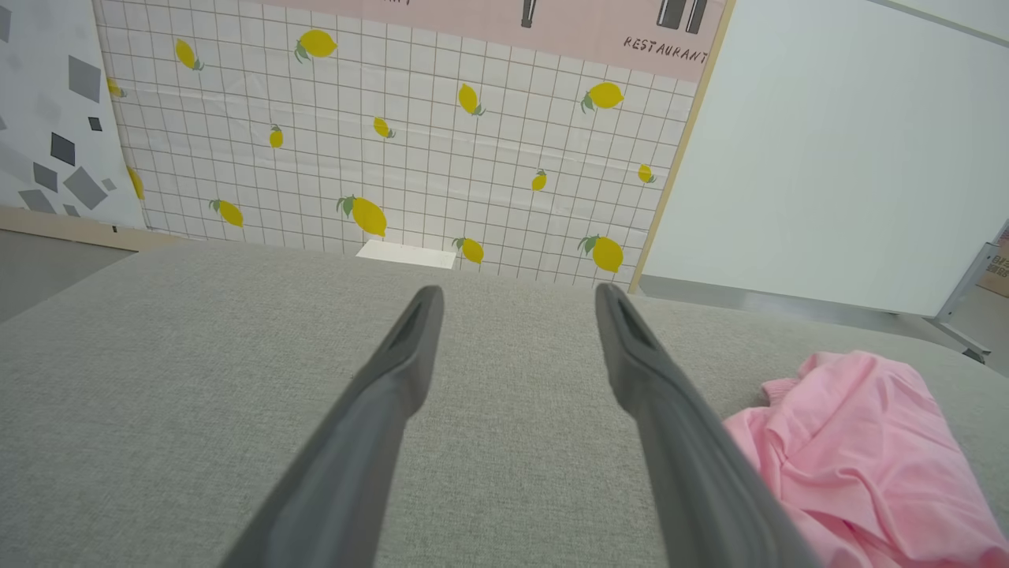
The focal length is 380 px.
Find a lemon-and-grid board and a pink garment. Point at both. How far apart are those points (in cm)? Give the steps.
Lemon-and-grid board: at (327, 131), depth ≈ 82.9 cm
Pink garment: at (849, 446), depth ≈ 20.6 cm
Gap across the image ≈ 70.3 cm
Depth gap = 82.9 - 20.6 = 62.3 cm
Distance = sqrt(gap across the image^2 + depth gap^2) = sqrt(70.3^2 + 62.3^2) = 93.9 cm
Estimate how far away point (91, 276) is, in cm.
35.7
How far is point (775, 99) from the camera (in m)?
0.888
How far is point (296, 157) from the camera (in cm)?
85.8
